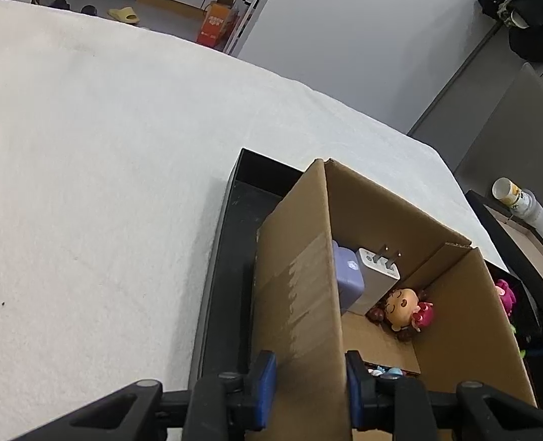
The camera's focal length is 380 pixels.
[INFO] the cardboard box seen at (492,317) distance to camera: 0.227 meters.
[INFO] the spot at (25,213) distance from viewpoint: 0.227 meters.
[INFO] distance between the spot at (163,169) and the cardboard box seen at (492,317): 0.298 meters.
[INFO] the spot at (355,314) observed depth: 0.287 meters.
[INFO] shallower of the spot at (163,169) and the spot at (480,111): The spot at (163,169).
[INFO] farther one between the spot at (507,333) and the spot at (223,215): The spot at (223,215).
[INFO] the spot at (507,333)–the spot at (25,213) distance: 0.347 meters.
